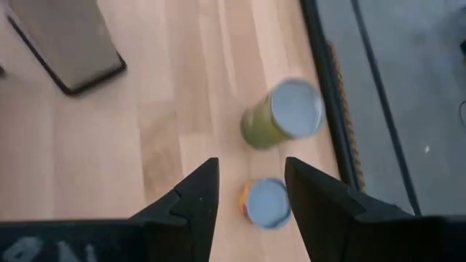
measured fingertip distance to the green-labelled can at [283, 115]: 16 centimeters.
